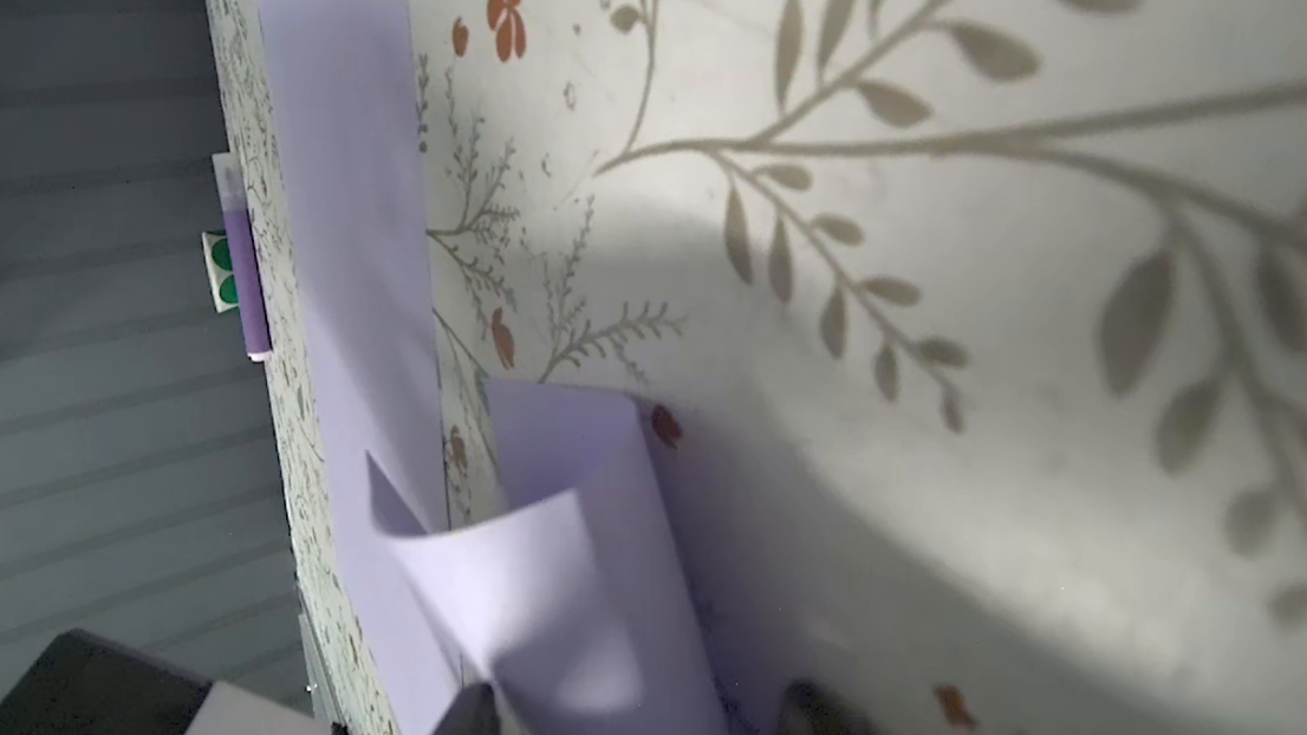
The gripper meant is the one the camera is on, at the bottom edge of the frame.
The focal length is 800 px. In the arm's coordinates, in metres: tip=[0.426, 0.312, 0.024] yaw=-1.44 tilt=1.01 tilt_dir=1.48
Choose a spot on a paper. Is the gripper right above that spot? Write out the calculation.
Paper: pixel (612, 669)
Spot straight below the gripper: (756, 673)
Gap right in the image ≈ -0.014 m
Gap up in the image ≈ -0.003 m
Image right, in the arm's axes = (cos(yaw), sin(yaw)) = (cos(-1.44), sin(-1.44)) = (0.130, -0.991)
Image up, in the arm's axes = (-sin(yaw), cos(yaw)) = (0.991, 0.130)
Move = gap right × image right + gap up × image up = -0.014 × (0.130, -0.991) + (-0.003) × (0.991, 0.130) = (-0.005, 0.013) m
Target = tip + move = (0.426, 0.312) + (-0.005, 0.013) = (0.421, 0.325) m
Distance to move = √((-0.005)² + 0.013²) = 0.014 m
Lined up (within 0.02 m)? 0.014 < 0.02, so yes
